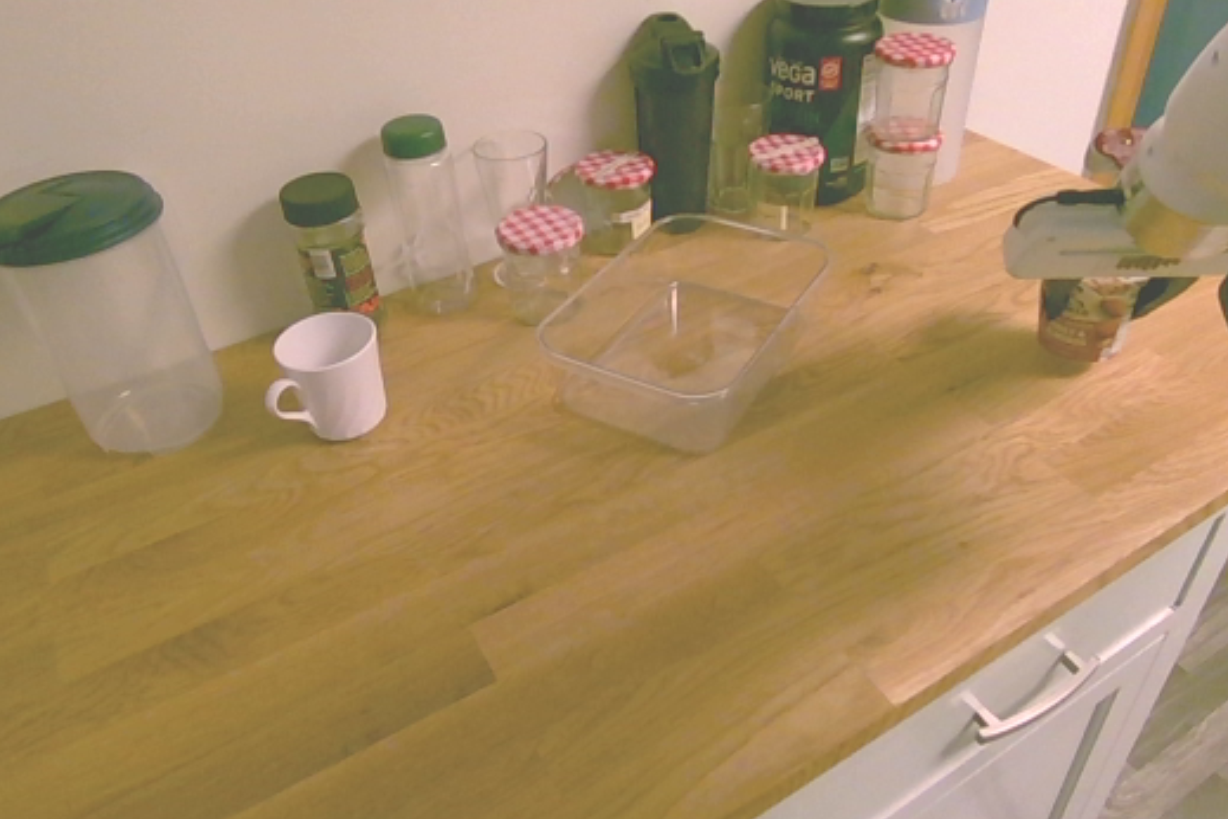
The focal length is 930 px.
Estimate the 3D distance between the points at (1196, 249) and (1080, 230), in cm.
7.1
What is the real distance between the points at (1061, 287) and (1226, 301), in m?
0.22
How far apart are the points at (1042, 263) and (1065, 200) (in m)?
0.07
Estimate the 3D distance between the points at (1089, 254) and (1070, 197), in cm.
6.0
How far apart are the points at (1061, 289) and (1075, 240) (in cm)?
9.8
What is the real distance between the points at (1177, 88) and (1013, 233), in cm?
16.1
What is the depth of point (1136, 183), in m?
0.61
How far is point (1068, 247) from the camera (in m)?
0.68
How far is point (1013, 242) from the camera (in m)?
0.69
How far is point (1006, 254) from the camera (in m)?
0.71
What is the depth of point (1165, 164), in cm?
57.7
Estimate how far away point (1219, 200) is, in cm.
56.7
